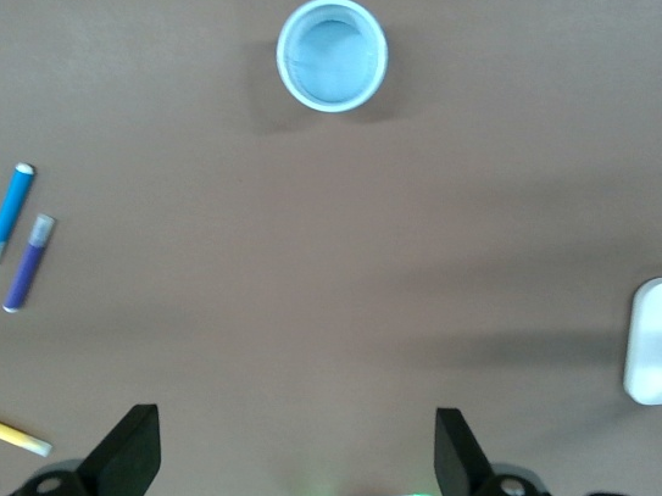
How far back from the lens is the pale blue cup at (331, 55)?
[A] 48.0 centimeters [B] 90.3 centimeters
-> [A] 48.0 centimeters
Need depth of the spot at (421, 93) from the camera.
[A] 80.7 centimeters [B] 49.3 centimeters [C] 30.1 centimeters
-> [B] 49.3 centimeters
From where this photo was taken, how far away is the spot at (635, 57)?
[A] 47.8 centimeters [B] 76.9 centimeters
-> [A] 47.8 centimeters
